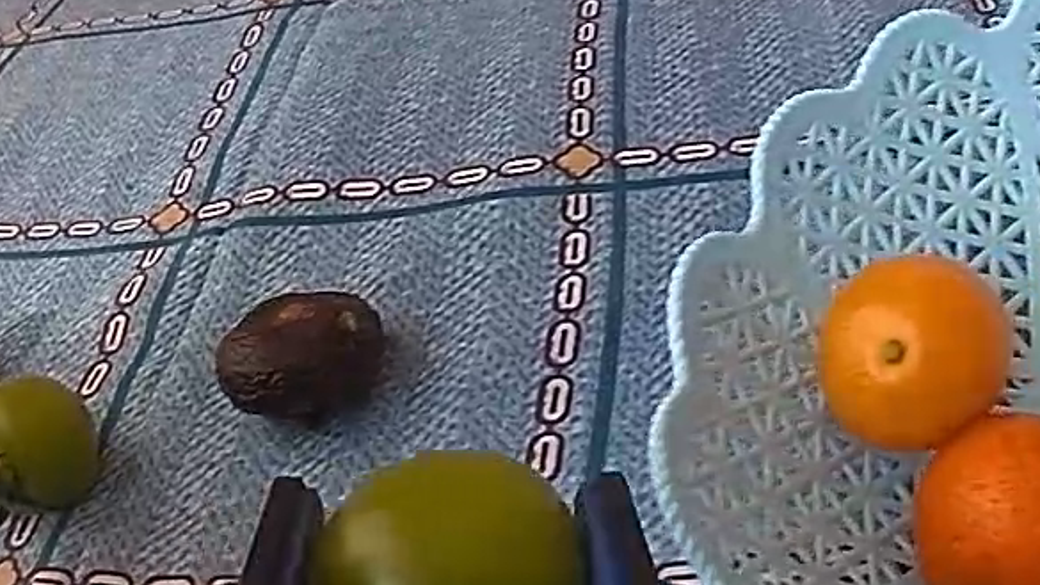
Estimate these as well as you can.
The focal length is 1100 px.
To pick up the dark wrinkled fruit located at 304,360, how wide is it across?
roughly 3.9 centimeters
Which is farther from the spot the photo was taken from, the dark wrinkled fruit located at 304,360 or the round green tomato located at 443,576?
the dark wrinkled fruit
